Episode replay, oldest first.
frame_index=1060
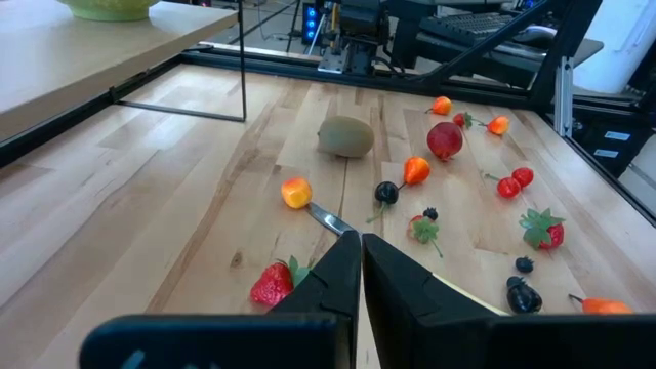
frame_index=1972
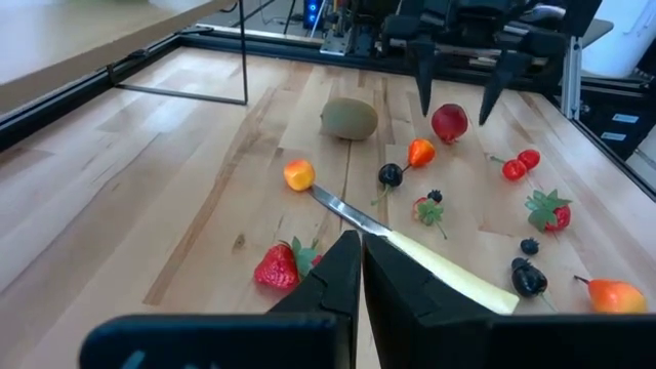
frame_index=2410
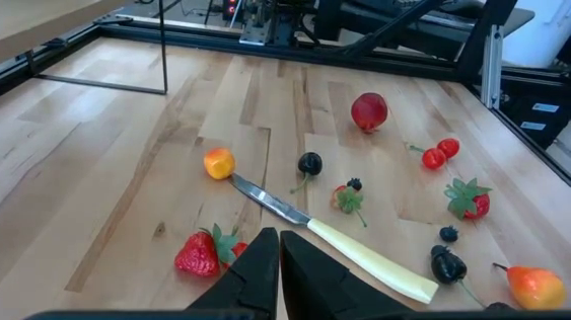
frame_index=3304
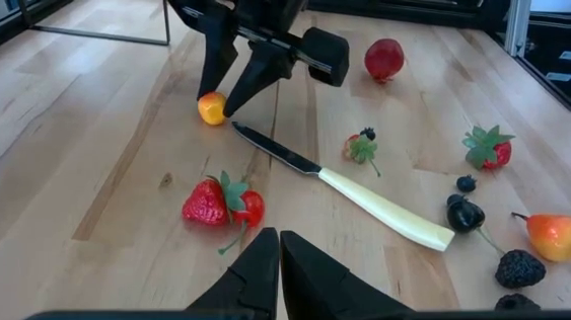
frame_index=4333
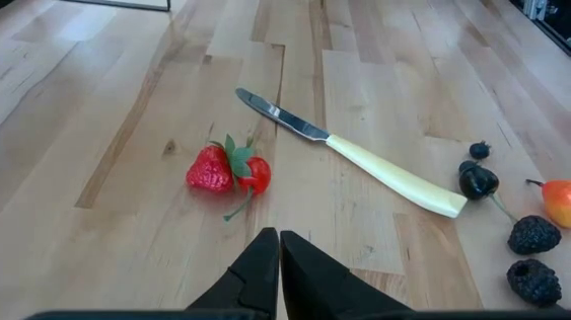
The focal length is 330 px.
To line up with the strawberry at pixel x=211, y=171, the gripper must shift left.
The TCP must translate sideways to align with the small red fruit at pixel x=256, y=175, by 0.006 meters left.
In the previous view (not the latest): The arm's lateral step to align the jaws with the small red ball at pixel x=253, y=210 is 0.008 meters left.
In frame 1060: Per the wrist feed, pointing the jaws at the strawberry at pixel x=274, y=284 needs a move down.
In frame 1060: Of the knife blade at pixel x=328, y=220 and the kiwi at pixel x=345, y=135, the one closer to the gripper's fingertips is the knife blade.
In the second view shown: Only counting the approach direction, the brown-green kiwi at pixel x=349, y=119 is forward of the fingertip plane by 0.315 meters.
